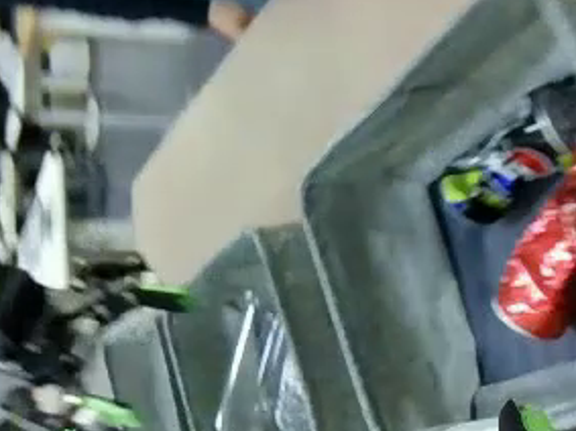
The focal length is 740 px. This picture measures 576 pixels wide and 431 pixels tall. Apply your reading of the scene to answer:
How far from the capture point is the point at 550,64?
43.5 centimetres

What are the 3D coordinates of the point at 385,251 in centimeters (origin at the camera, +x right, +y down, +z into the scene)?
(7.6, 2.7, 56.8)

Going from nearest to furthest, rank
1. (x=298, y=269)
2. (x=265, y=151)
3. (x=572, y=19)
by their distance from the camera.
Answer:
(x=572, y=19) < (x=298, y=269) < (x=265, y=151)

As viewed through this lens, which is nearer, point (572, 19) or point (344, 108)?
point (572, 19)

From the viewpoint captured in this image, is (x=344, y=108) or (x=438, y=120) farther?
(x=344, y=108)

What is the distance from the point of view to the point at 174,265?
3.626 feet

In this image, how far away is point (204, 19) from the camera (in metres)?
1.080

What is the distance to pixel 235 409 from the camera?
819 millimetres

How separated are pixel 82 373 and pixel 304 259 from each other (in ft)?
0.737

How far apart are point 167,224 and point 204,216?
173 millimetres

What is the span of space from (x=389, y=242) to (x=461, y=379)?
0.389 feet

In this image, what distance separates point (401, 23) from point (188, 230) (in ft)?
1.787

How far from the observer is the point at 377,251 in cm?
56.9

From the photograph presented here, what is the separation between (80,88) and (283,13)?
3.529m

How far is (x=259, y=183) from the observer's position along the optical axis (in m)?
0.823

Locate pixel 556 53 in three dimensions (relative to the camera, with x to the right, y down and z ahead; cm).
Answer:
(16.3, -10.0, 42.3)

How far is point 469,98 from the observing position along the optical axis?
0.468 metres

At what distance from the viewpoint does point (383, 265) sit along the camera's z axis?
56.6 cm

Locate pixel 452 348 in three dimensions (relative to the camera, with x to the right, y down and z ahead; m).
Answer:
(0.124, 0.099, 0.537)

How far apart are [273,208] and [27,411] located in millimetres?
374

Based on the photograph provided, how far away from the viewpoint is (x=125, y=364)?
3.576 feet

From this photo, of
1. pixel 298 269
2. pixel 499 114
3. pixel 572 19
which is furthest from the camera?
pixel 298 269

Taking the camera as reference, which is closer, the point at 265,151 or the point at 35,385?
the point at 35,385
